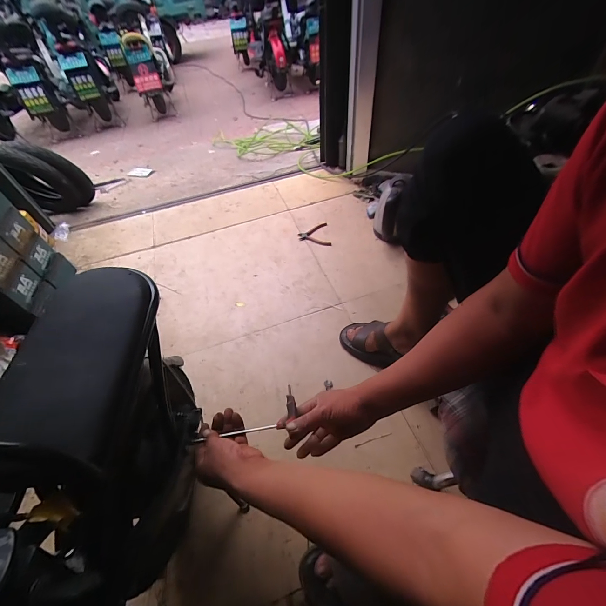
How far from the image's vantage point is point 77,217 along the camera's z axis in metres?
1.50

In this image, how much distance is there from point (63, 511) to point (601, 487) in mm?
431

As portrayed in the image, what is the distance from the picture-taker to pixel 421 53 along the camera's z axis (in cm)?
112.6

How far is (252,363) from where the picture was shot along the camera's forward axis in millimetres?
862

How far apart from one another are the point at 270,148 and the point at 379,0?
3.734 ft

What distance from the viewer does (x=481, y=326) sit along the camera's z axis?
38.8 centimetres

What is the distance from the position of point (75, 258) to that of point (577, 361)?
5.190 ft

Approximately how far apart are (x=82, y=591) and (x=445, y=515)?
0.29 meters

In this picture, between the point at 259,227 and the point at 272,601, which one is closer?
the point at 272,601

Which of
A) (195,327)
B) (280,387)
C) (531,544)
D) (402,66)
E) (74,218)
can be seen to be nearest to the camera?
(531,544)

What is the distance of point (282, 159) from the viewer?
5.959 ft

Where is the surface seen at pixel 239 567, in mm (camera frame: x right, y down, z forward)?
(-126, 523, 581)

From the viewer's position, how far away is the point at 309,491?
0.33 m

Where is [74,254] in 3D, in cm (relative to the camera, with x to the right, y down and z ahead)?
(-98.4, -20.7, 126.2)

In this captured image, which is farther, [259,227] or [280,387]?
[259,227]

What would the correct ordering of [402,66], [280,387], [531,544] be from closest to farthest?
[531,544] < [280,387] < [402,66]

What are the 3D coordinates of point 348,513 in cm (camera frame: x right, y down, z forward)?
(4.5, 21.1, 29.4)

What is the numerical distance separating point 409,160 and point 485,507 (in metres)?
1.28

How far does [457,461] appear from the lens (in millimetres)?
480

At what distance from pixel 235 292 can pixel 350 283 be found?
1.341 ft

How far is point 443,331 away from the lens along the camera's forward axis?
428 mm

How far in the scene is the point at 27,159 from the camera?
129.2 centimetres

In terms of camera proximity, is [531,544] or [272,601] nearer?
[531,544]
